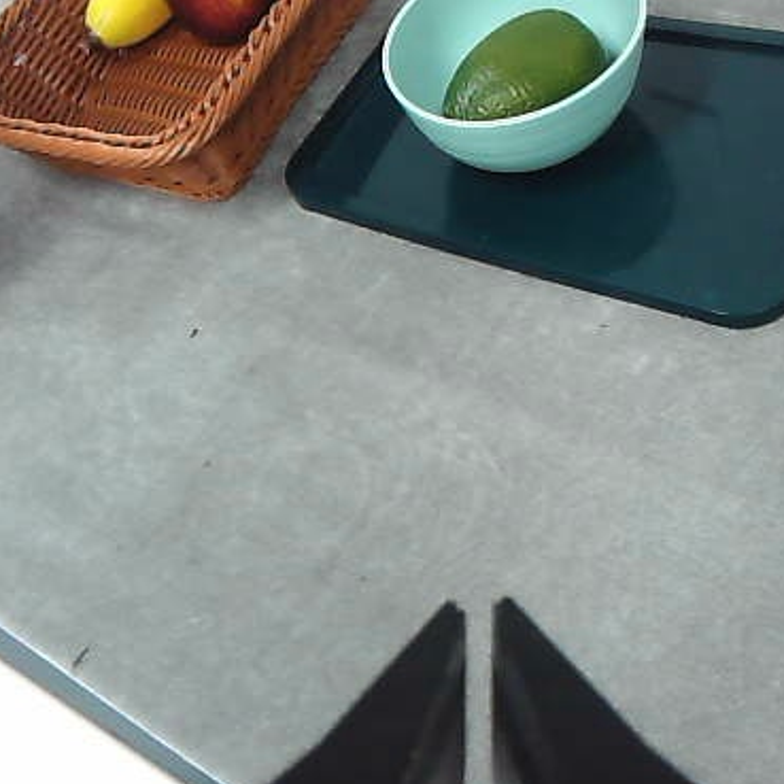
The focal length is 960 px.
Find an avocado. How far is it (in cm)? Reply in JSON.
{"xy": [525, 64], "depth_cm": 42.2}
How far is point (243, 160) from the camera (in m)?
0.50
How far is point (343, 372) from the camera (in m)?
0.42
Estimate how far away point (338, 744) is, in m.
0.09
